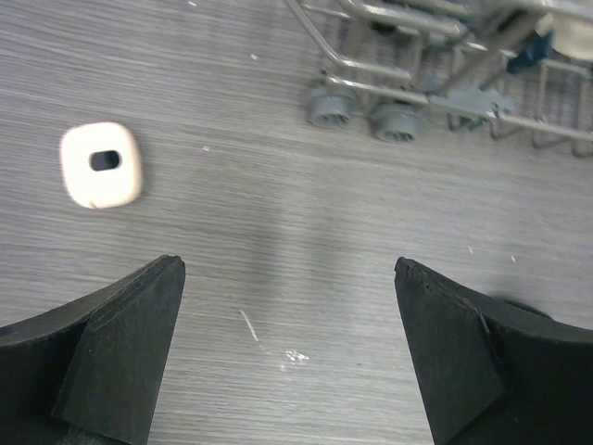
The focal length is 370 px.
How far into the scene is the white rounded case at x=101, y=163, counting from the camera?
21.9 cm or so.
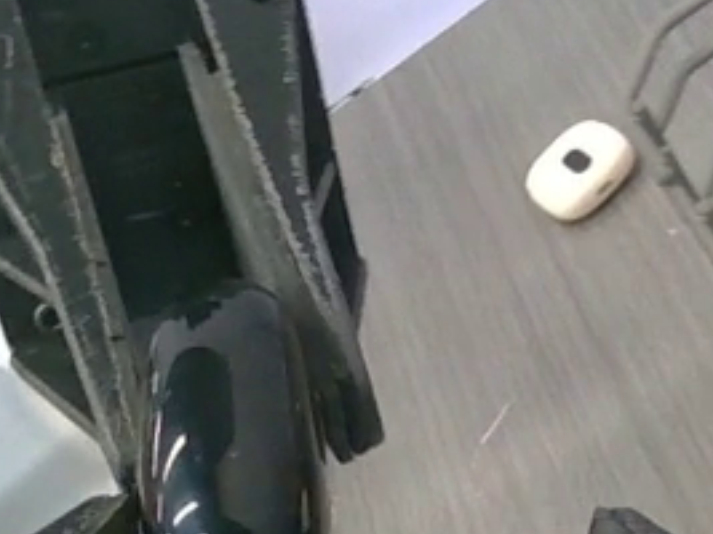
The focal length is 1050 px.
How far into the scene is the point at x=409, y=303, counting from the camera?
58.4 cm or so.
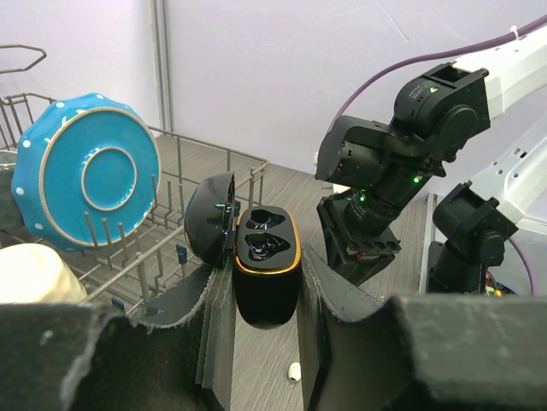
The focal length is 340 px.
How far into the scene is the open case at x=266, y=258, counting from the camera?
11.5 cm or so.
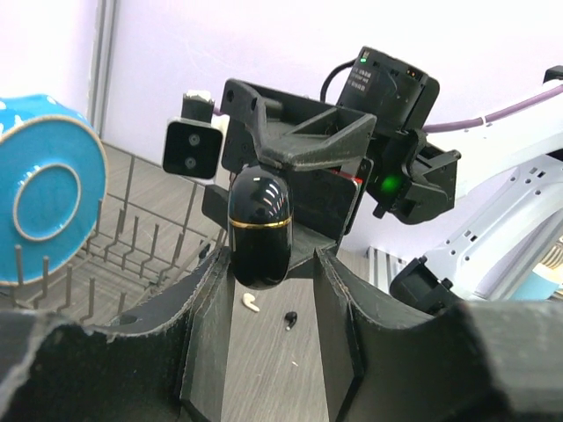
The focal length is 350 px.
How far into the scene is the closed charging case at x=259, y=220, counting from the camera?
11.4 cm or so.
